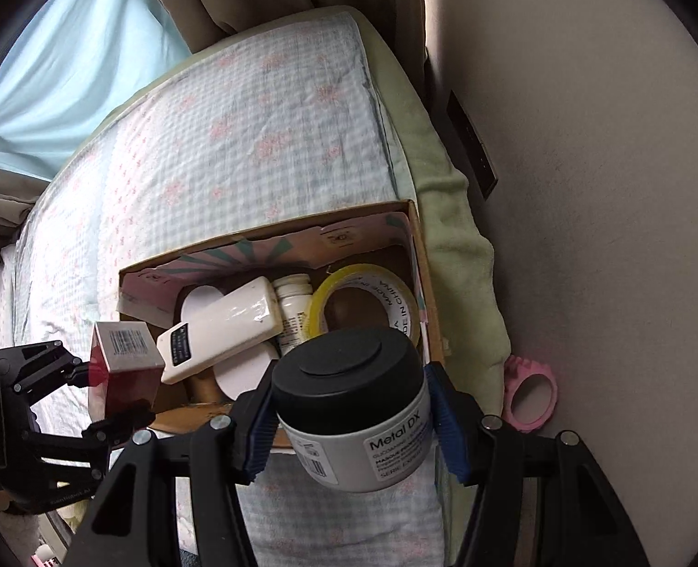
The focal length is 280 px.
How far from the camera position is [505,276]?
1.604 ft

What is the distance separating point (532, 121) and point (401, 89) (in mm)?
194

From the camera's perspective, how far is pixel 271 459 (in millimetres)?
275

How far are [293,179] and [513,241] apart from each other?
0.380 m

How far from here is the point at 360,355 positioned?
0.294 feet

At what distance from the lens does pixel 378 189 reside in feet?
0.957

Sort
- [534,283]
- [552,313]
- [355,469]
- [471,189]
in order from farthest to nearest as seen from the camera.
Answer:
[471,189]
[534,283]
[552,313]
[355,469]

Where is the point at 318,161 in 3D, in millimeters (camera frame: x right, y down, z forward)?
(-37, -148, 317)

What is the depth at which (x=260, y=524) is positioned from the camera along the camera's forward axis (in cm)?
26.0

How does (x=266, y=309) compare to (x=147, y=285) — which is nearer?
(x=266, y=309)

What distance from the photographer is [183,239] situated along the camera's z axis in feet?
1.115

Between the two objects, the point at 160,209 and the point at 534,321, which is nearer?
the point at 160,209

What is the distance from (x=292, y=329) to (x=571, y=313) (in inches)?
13.89

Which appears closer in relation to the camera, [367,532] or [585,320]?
[367,532]

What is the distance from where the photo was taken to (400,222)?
0.212 m

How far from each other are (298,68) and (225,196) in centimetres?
24.2

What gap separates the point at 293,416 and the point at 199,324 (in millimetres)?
208

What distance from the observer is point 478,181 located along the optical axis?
531mm

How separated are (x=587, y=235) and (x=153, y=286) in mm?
519

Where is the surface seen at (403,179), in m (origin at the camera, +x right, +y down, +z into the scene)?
(0.060, -0.115, 0.293)

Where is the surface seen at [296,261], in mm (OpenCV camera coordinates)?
(-51, -22, 271)

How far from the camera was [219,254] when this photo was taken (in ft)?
0.782

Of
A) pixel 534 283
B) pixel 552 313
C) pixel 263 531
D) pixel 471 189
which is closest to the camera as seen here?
pixel 263 531
